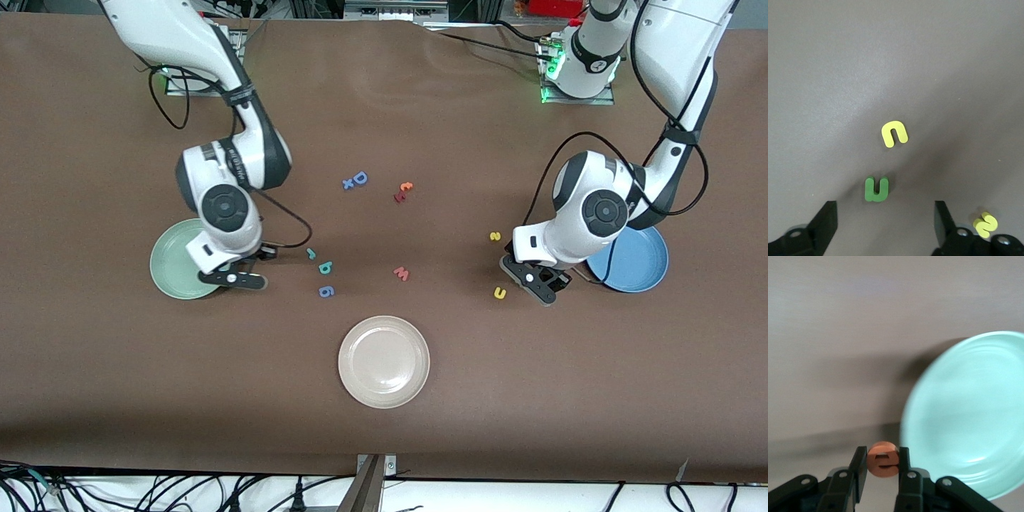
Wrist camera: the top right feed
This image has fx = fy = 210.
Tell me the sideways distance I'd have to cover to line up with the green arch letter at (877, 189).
left 0.012 metres

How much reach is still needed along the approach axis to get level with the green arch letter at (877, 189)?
0.049 metres

